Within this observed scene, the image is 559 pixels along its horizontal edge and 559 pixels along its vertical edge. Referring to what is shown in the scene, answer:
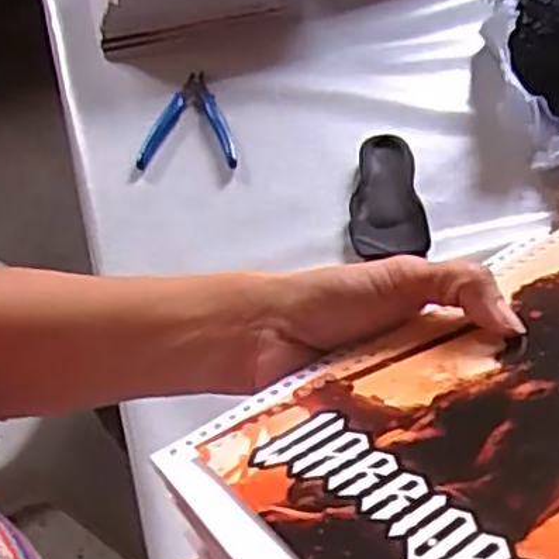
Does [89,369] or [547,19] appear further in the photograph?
[547,19]

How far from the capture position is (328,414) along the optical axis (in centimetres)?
30.4

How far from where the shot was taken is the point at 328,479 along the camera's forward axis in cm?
27.5

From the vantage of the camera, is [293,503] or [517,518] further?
[293,503]

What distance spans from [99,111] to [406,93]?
276 mm

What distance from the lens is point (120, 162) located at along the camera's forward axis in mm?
722

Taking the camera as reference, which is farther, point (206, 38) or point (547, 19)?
point (206, 38)

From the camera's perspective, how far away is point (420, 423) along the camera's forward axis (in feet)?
0.952

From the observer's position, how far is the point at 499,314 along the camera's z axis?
31.7 cm

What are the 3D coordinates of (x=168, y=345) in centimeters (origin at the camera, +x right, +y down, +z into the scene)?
(-4.7, 2.8, 35.9)

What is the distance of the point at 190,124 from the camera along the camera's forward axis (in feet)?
2.445

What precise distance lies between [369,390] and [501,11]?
503 millimetres

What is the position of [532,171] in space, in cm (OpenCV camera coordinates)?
(20.7, -8.9, 67.6)

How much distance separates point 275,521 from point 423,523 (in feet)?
0.155

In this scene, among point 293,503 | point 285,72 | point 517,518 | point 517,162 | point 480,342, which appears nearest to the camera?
point 517,518

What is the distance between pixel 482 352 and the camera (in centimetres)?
31.5

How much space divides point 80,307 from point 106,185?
1.172 ft

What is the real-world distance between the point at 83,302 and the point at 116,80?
453 millimetres

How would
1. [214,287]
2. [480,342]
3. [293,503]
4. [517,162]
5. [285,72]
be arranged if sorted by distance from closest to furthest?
[293,503]
[480,342]
[214,287]
[517,162]
[285,72]

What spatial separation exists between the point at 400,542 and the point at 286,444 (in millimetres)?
63

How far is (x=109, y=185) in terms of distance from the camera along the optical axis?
2.347ft

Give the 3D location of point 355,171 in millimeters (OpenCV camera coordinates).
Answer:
(63, -90, 696)

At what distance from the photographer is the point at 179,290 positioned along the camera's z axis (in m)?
0.364
